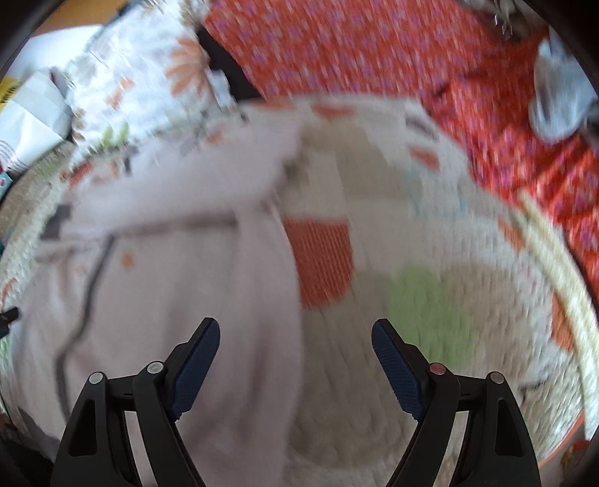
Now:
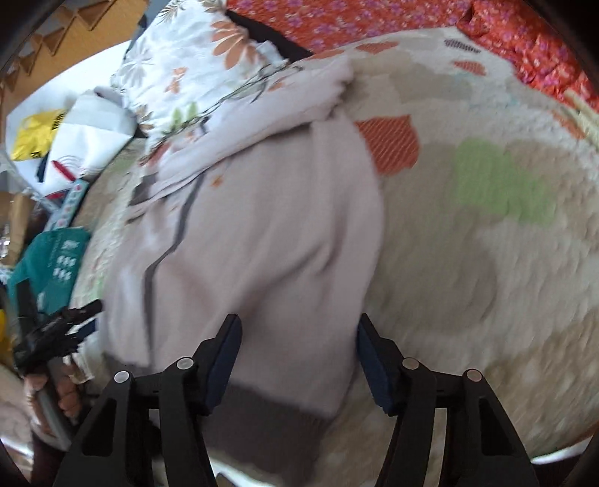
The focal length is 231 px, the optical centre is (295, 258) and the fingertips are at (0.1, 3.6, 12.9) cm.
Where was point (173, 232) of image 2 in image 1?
[79, 308]
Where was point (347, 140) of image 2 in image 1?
[275, 252]
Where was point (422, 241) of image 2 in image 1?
[342, 393]
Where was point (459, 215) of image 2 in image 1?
[379, 369]
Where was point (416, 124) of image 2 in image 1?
[353, 235]
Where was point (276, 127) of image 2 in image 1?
[200, 212]
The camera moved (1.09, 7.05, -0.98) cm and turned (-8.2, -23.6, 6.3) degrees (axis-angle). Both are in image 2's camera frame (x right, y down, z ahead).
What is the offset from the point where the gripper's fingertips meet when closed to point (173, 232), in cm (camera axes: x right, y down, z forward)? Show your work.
Match in image 1: (79, 308)
Lens distortion: too large to triangulate
Depth ≈ 24.2 cm
Right of the camera ≈ -14.4 cm
Down from the camera ≈ -3.0 cm
Offset = (right, down, depth) - fingertips = (-14.4, -3.0, 24.2) - (0.1, 3.6, 12.9) = (-14.5, -6.6, 11.3) cm
Would the fingertips close on that exact spot? no
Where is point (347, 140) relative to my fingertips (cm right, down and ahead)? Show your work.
Match in image 1: (275, 252)
Lens distortion: too large to triangulate
Depth ≈ 17.2 cm
Right of the camera ≈ 4.3 cm
Down from the camera ≈ -9.8 cm
Offset = (right, down, depth) - fingertips = (4.3, -9.8, 17.2) - (0.1, 3.6, 12.9) = (4.2, -13.4, 4.3) cm
Would the fingertips close on that exact spot? no
